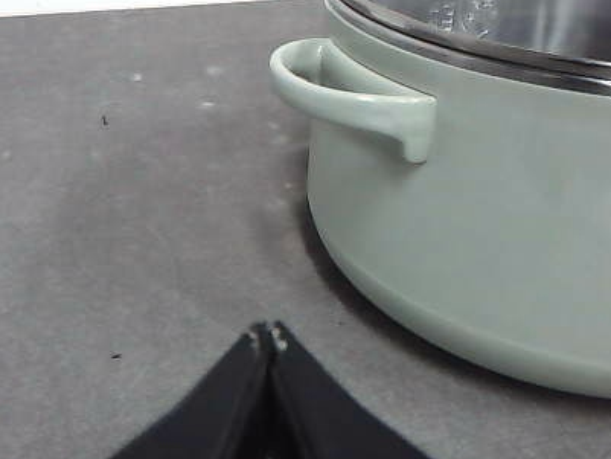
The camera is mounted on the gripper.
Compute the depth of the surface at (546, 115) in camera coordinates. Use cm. roughly 21.4 cm
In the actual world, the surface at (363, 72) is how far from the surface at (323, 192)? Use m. roughly 0.076 m
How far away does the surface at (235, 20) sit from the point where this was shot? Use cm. roughly 70.0 cm
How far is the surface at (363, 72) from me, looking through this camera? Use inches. roughly 10.0 in
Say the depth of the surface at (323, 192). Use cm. roughly 31.6 cm
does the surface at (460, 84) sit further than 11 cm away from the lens yes
